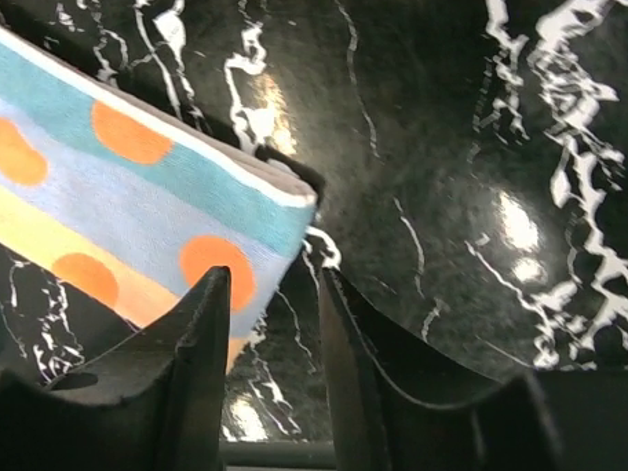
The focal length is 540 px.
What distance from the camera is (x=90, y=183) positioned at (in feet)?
0.93

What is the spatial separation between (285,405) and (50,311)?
17.3 centimetres

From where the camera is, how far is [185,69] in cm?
25.9

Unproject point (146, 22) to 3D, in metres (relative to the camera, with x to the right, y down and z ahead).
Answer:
(-0.082, -0.104, 0.254)

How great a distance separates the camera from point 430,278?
0.27 meters

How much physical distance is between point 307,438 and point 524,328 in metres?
0.15

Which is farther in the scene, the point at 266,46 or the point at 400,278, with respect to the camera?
the point at 400,278

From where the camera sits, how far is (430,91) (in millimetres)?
234

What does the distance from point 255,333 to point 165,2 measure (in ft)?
0.61

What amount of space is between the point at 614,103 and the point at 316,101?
0.12 m

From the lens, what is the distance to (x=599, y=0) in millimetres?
204

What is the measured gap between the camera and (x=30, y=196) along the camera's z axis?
0.980 feet

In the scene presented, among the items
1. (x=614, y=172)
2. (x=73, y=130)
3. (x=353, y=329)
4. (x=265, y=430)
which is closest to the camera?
(x=353, y=329)

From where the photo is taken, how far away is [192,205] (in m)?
0.27

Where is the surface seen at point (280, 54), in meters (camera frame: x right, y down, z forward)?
(-0.016, -0.083, 0.244)

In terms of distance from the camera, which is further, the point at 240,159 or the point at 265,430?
the point at 265,430

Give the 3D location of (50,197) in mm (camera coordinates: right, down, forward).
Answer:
(-150, -21, 295)

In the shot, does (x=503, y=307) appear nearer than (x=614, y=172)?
No

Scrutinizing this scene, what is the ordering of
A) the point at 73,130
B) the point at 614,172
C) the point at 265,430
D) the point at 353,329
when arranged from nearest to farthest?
the point at 353,329
the point at 614,172
the point at 73,130
the point at 265,430

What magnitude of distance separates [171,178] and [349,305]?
0.18m

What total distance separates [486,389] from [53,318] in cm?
35.6

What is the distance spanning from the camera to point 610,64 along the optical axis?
0.21 meters

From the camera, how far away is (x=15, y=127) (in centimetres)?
27.9
